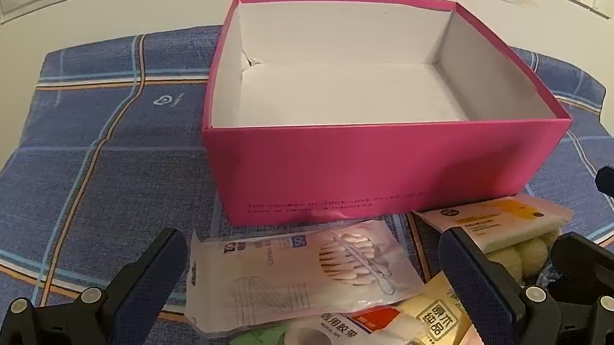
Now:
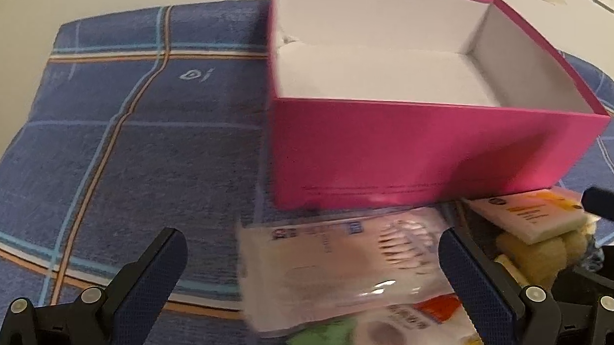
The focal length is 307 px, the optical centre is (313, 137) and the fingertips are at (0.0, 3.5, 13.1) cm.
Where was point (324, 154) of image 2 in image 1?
[261, 176]
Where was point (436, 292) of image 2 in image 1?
[372, 302]
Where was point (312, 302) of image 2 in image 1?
[254, 309]
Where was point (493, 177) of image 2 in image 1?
[448, 188]
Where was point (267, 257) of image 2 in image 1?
[216, 268]
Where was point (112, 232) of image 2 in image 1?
[90, 246]
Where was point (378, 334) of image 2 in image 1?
[308, 340]
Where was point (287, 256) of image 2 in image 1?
[233, 267]
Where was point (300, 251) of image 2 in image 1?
[246, 263]
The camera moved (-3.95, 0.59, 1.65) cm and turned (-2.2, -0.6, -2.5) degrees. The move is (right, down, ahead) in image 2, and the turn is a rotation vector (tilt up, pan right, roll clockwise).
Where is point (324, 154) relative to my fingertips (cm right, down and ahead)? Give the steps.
Same point in image 1: (261, 176)
Lens distortion: small
With the camera's turn undone = (261, 176) rotated by (2.2, 0.6, 2.5) degrees = (263, 162)
Parallax in x = 263 - 324 = -61 px
Pixels from centre = 263 - 313 = -50 px
Depth = (focal length × move right - pixels from centre × move ahead) / parallax = (307 × (-3.95) - (-50) × 1.65) / (-61) = (-1212.65 - (-82.5)) / (-61) = -1130.15 / (-61) = 18.5 cm
Right of the camera = (x - centre x) × depth / focal length = (324 - 313) × 18.5 / 307 = 0.7 cm
Down from the camera = (y - centre y) × depth / focal length = (154 - 137) × 18.5 / 307 = 1.0 cm
Offset = (right, down, depth) - fingertips = (0.7, 1.0, 18.5) - (0.0, 3.5, 13.1) = (0.7, -2.5, 5.4) cm
If I closed now, would that point be between the fingertips? no
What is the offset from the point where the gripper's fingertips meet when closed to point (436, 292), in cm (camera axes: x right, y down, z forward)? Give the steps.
Same point in image 1: (372, 302)
Lens distortion: too large to triangulate
Depth ≈ 15.7 cm
Right of the camera ≈ 7.5 cm
Down from the camera ≈ 9.4 cm
Offset = (right, down, depth) - fingertips = (7.5, 9.4, 15.7) - (0.0, 3.5, 13.1) = (7.5, 5.9, 2.6) cm
If I closed now, would that point be between the fingertips? no
